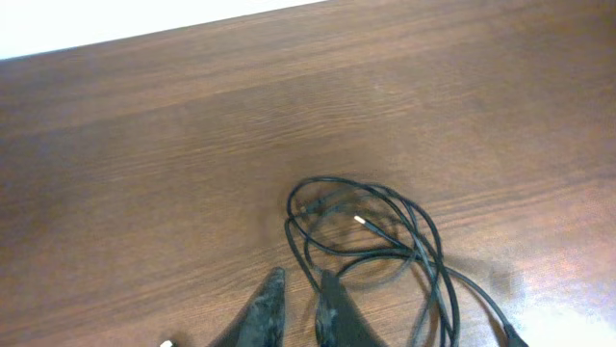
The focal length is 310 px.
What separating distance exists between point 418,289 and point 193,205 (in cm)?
29.3

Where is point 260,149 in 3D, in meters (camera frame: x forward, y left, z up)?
(0.431, 0.067, 0.033)

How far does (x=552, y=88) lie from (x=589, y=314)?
321mm

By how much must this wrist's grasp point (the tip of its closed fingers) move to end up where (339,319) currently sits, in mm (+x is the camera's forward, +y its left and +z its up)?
(-31, -7, 4)

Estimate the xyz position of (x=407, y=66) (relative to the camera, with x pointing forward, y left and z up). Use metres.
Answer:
(0.488, -0.155, 0.167)

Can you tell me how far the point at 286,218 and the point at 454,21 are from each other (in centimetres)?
43.7

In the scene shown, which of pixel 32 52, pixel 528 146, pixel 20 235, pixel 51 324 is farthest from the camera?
pixel 32 52

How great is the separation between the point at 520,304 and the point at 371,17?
0.47m

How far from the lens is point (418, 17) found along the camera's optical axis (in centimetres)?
52.7

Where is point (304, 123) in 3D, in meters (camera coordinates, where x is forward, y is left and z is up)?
(0.447, 0.006, 0.072)

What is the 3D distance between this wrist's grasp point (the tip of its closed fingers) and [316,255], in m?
0.29

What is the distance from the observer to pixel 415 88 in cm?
47.3

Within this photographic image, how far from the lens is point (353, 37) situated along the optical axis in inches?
20.08

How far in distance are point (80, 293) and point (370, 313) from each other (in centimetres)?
33.6

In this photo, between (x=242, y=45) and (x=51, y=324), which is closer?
(x=51, y=324)

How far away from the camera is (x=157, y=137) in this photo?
438mm

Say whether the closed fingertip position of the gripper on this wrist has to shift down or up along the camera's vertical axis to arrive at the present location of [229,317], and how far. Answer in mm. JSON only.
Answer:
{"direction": "down", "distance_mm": 128}

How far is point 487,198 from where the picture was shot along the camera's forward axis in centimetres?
40.7

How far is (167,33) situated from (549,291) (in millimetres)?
649

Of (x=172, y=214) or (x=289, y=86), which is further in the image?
(x=289, y=86)

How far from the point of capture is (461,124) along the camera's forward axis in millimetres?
449

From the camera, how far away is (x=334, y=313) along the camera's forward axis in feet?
0.22

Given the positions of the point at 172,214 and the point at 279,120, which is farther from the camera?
the point at 279,120

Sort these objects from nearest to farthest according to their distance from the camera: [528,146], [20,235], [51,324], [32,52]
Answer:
[51,324] < [20,235] < [528,146] < [32,52]

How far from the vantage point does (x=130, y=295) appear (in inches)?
14.14

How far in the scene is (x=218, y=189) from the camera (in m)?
0.41

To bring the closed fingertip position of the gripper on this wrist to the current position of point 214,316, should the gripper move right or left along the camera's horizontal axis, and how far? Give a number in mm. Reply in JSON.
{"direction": "left", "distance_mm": 106}
